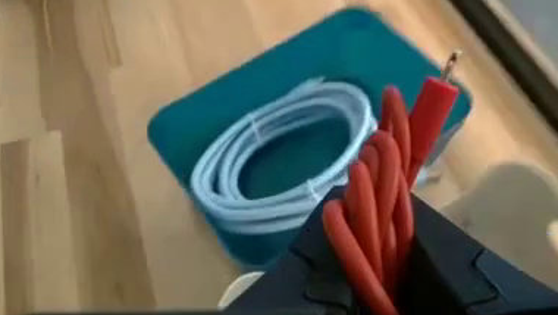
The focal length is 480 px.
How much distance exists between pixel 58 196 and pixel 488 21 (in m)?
0.379

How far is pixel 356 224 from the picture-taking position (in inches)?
3.05

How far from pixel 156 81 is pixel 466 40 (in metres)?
0.273

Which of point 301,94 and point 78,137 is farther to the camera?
point 78,137

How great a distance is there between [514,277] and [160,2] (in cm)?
45.1

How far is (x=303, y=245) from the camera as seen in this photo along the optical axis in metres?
0.077

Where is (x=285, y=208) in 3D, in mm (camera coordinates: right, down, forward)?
(4, 27, 259)

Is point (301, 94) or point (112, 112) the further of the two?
point (112, 112)

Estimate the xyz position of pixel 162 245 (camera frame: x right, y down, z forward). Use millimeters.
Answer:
(-77, 58, 335)

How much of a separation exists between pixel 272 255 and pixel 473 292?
8.47 inches

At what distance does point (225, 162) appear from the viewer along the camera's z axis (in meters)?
0.327

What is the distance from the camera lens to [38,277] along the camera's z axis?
33.1cm

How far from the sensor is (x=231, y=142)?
1.092 ft

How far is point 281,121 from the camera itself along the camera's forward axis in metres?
0.348

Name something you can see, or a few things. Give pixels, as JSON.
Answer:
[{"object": "coiled red USB cable", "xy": [385, 190]}]

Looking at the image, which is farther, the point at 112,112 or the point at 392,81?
the point at 112,112

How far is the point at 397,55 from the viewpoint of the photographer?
328mm

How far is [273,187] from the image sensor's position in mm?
338
